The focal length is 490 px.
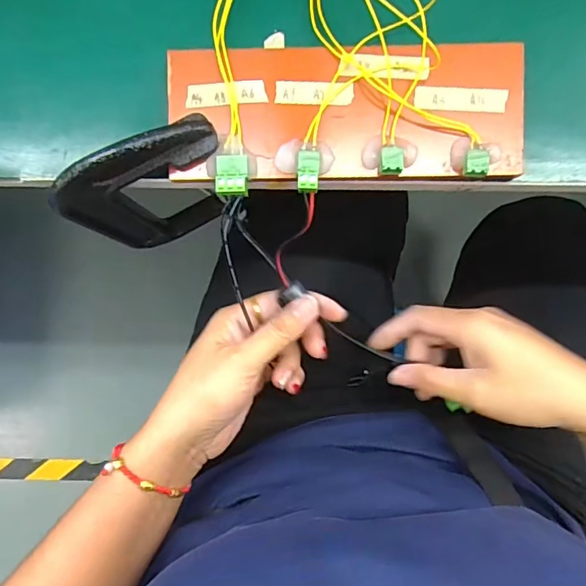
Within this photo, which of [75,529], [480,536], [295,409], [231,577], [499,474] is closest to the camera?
[231,577]

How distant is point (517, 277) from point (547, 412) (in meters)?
0.315

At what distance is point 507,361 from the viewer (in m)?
0.311

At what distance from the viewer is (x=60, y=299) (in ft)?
3.506

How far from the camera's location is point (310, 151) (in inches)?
10.36

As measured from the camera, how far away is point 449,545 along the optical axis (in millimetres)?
204

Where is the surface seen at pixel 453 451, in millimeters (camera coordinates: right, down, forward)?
(121, 120, 367)

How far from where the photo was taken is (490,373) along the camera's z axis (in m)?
0.317

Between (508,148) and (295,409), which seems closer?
(508,148)

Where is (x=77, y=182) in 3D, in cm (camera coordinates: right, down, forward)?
(-11.2, -5.7, 25.2)

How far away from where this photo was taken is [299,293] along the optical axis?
33.6 centimetres

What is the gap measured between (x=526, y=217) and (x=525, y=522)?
0.429m

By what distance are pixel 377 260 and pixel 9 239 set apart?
85.9 cm

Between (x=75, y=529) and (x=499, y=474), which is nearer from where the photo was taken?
(x=75, y=529)

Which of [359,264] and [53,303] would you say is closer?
[359,264]

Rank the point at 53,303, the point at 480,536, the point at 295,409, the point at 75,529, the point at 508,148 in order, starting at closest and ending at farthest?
the point at 480,536 → the point at 508,148 → the point at 75,529 → the point at 295,409 → the point at 53,303

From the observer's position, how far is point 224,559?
0.653 feet

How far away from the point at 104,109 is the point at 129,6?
97 millimetres

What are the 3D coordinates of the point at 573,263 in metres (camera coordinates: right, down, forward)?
(0.324, -0.034, 0.562)

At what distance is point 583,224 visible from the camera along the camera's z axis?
0.569 metres

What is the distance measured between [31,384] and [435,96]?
1.086 meters

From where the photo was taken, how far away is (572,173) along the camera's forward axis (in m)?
0.278

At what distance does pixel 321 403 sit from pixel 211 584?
24.8 centimetres
